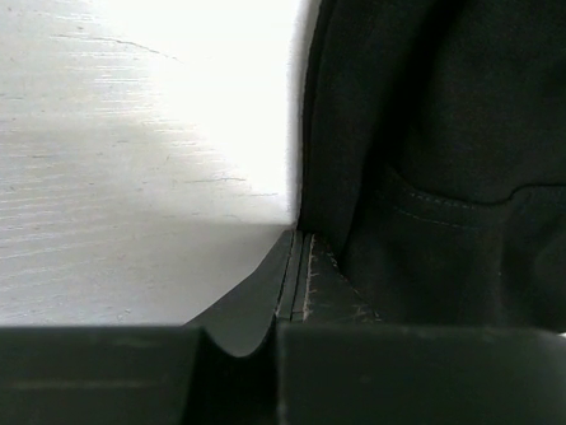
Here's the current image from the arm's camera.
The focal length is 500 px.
Prompt: At which pixel can you see a stitched hem, and how far away, in millimeters?
Response: (351, 31), 115 mm

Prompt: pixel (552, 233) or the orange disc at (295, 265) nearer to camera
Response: No orange disc in view, so I can't say.

